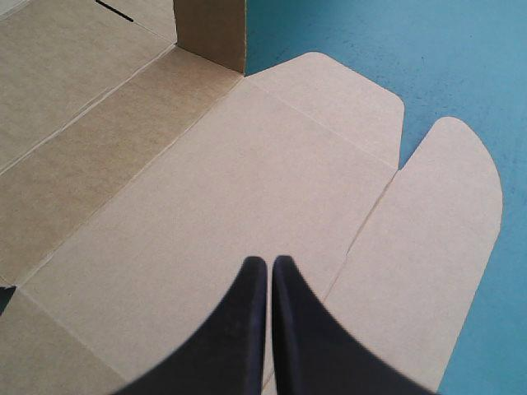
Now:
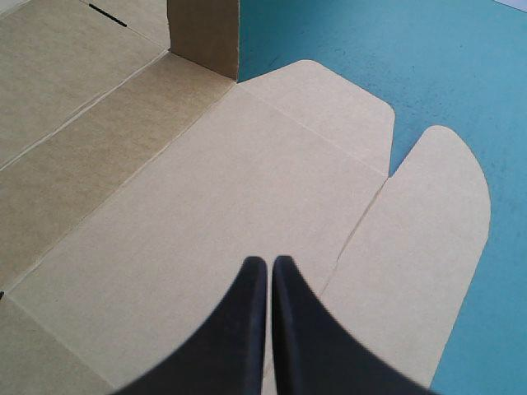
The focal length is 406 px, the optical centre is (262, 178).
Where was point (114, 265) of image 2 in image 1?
[125, 259]
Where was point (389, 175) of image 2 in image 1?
[399, 168]
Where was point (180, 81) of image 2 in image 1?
[188, 76]
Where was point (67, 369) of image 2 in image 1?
[80, 363]
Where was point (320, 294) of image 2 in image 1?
[329, 288]
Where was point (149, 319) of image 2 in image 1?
[160, 313]
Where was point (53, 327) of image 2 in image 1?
[66, 321]
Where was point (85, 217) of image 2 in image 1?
[95, 212]
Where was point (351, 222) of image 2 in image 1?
[360, 215]
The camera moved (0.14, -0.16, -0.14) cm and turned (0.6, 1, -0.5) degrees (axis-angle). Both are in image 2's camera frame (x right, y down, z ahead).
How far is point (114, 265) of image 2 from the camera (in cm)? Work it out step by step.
Match in image 1: (125, 259)
Lens distortion: small
Without the rotation = (125, 259) rotated by (-0.6, -1, 0.5) degrees = (116, 263)
Shift in x = 116 - 114 = 2 px, too small to triangulate
Depth ≈ 31.2 cm
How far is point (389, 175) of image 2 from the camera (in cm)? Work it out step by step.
Match in image 1: (399, 168)
Lens distortion: small
Without the rotation = (399, 168) rotated by (-0.6, -1, 0.5) degrees = (391, 173)
Shift in x = 391 - 389 = 2 px, too small to triangulate
Depth ≈ 39.7 cm
